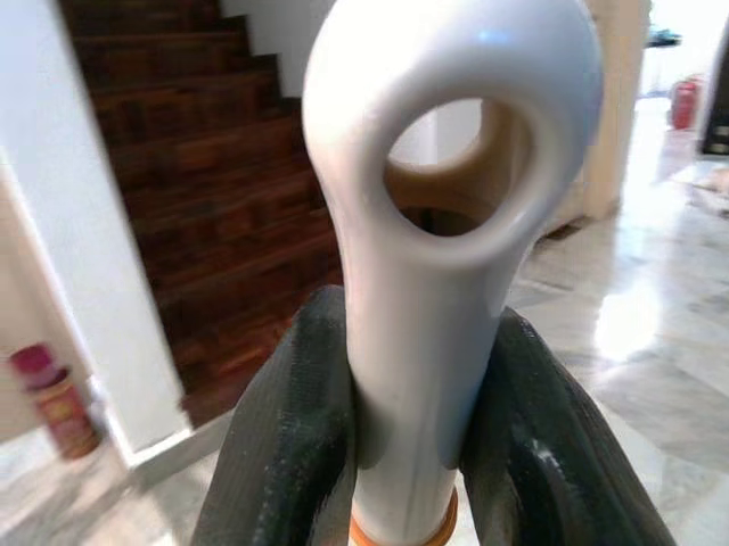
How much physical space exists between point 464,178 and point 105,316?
93.5cm

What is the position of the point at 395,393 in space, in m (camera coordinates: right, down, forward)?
(0.004, 0.017, 0.064)

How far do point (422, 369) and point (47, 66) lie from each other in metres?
0.93

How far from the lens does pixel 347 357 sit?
6.8 cm

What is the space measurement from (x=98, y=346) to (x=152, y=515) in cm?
37.4

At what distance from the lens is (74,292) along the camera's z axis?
0.81 meters

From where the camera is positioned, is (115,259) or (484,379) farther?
(115,259)

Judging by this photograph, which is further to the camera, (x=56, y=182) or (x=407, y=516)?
(x=56, y=182)

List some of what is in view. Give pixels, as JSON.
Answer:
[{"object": "broom handle", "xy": [440, 262]}]

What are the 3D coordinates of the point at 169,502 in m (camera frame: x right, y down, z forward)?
(-0.421, 0.484, 0.965)

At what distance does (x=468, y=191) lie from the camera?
0.06 m

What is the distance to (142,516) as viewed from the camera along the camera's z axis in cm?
93.9

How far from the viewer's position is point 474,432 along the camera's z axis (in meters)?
0.07

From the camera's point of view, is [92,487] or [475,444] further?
[92,487]

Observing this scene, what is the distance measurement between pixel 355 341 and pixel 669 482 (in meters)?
1.12

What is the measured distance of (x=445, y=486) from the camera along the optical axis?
3.32 inches

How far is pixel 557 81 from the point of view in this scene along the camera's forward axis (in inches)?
2.34

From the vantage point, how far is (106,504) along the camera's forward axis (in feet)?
3.19
